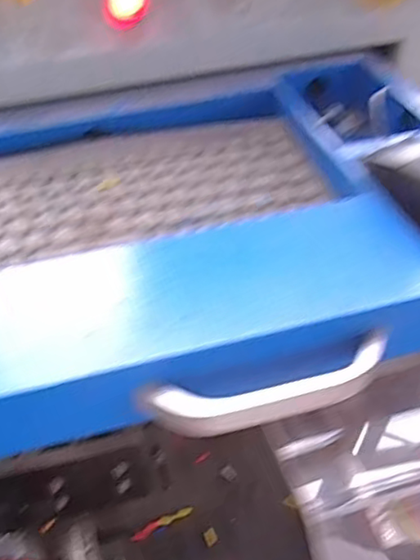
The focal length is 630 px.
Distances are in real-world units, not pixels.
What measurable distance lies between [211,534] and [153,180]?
0.365 meters

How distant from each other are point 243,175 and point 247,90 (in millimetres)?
100

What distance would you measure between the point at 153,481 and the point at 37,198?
339 mm

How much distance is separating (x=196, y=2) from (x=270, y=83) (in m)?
0.086

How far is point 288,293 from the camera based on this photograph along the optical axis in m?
0.365

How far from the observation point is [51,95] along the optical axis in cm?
52.3

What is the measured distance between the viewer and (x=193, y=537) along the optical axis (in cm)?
61.5

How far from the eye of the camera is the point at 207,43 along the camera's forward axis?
54.2cm

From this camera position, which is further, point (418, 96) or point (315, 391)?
point (418, 96)

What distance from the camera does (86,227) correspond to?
43.3 cm

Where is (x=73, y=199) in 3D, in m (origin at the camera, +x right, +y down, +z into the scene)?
(-0.097, -0.055, 0.453)

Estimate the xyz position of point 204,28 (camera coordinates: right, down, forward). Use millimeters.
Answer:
(-5, -200, 538)

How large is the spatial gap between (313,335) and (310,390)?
3.2 cm

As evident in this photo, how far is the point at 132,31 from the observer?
52.1cm

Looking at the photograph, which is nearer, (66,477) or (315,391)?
(315,391)

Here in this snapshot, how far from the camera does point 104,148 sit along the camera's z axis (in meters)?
0.497

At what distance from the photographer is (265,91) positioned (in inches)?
20.98

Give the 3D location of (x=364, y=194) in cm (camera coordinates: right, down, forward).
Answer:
(10.0, -5.3, 42.4)

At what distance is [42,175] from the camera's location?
473 millimetres

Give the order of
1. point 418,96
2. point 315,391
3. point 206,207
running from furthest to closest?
point 418,96, point 206,207, point 315,391

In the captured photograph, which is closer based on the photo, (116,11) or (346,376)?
(346,376)

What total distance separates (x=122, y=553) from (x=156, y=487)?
0.082 metres

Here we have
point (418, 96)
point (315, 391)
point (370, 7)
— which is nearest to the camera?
point (315, 391)
